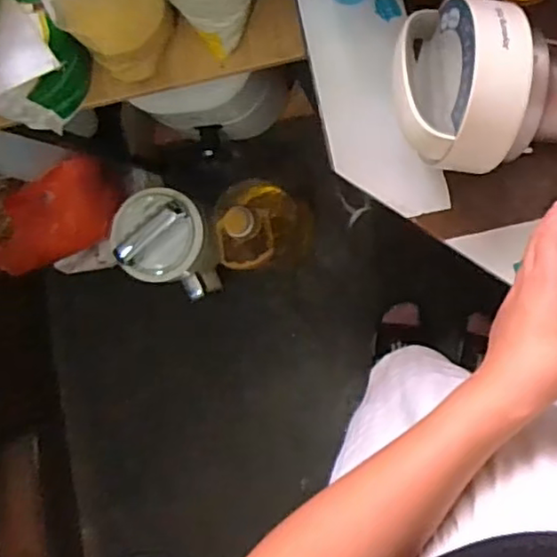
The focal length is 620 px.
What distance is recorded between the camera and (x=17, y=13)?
67.3cm

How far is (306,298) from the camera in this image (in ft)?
4.51

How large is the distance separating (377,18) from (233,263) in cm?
49.7

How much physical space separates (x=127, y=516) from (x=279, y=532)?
1167mm

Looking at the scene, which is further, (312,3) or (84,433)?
(84,433)

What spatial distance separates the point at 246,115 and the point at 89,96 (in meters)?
0.44

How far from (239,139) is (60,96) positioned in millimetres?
481

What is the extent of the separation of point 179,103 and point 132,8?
434 millimetres

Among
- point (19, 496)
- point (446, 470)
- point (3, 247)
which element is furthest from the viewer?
point (19, 496)

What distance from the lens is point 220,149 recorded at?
117.0 cm

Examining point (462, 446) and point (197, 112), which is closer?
point (462, 446)

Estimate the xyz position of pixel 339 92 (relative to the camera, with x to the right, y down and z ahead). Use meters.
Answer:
(0.067, -0.201, 0.650)

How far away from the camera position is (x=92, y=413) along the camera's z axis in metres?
1.45

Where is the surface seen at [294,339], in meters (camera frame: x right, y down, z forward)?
(0.043, 0.129, 1.409)

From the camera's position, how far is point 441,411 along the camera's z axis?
39.0 cm

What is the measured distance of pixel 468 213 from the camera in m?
0.62

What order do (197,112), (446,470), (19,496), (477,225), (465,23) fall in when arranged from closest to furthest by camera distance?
1. (446,470)
2. (465,23)
3. (477,225)
4. (197,112)
5. (19,496)

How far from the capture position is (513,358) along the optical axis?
0.39 meters

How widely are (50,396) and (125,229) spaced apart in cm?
52.1

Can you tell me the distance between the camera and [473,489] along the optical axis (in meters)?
0.40

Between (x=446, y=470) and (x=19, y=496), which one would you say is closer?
(x=446, y=470)

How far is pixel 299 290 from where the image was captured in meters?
1.37

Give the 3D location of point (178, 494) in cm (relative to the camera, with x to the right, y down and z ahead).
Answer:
(-20.5, 45.5, 145.2)
